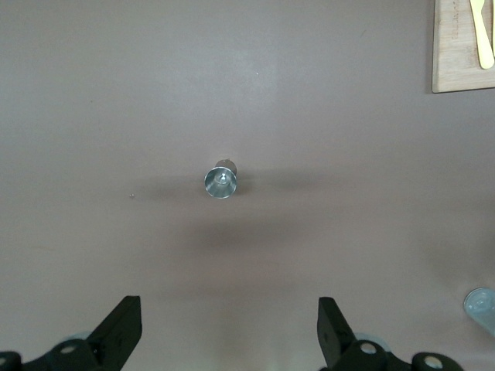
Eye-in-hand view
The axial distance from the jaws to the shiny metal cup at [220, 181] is 28.7 cm.
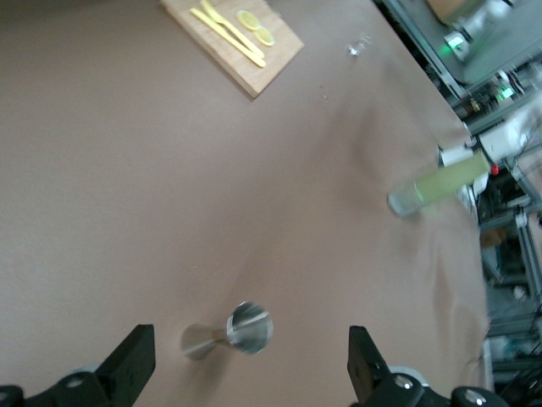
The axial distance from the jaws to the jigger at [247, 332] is 14.4 cm.
